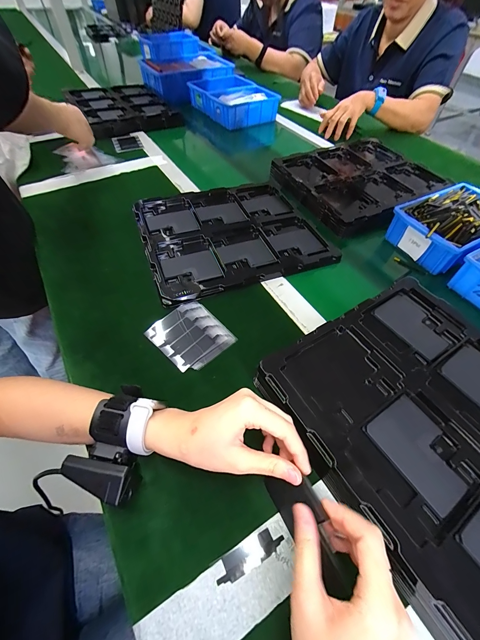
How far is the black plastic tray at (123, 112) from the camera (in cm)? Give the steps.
Endpoints: (64, 92), (183, 124)
Physical size ≈ 37.7 cm
Size in pixels = √((183 − 64)² + (124 − 92)²) = 123 px
Focal length ≈ 270 px
Distance = focal length × physical size / size in pixels = 270 × 37.7 / 123 = 82.8 cm
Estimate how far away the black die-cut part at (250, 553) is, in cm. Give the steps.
Endpoints: (216, 581), (282, 535)
Physical size ≈ 7.4 cm
Size in pixels = √((282 − 216)² + (581 − 535)²) = 80 px
Distance = focal length × physical size / size in pixels = 270 × 7.4 / 80 = 25.0 cm
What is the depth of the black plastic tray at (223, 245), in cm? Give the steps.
Endpoints: (159, 296), (338, 249)
Physical size ≈ 35.3 cm
Size in pixels = √((338 − 159)² + (296 − 249)²) = 185 px
Distance = focal length × physical size / size in pixels = 270 × 35.3 / 185 = 51.5 cm
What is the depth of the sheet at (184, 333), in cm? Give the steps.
Endpoints: (167, 314), (212, 360)
Physical size ≈ 9.1 cm
Size in pixels = √((212 − 167)² + (360 − 314)²) = 64 px
Distance = focal length × physical size / size in pixels = 270 × 9.1 / 64 = 38.4 cm
